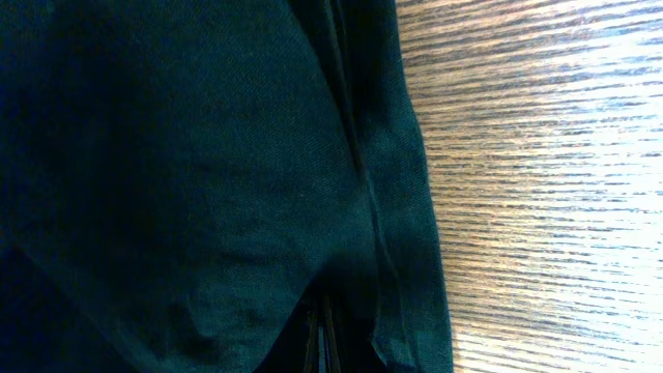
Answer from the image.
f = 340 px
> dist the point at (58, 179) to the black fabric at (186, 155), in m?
0.052 metres
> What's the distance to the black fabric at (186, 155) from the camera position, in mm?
86 millimetres
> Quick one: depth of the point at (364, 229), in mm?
82 millimetres
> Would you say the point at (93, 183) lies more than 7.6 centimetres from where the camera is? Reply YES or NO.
YES
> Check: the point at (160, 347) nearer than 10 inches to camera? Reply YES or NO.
YES
